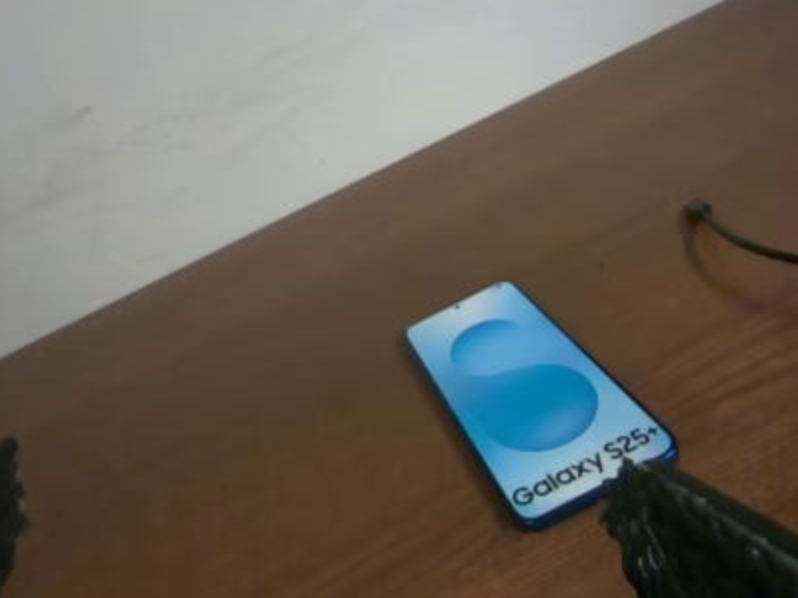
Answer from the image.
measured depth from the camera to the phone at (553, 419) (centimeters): 30.4
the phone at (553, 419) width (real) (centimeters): 7.3
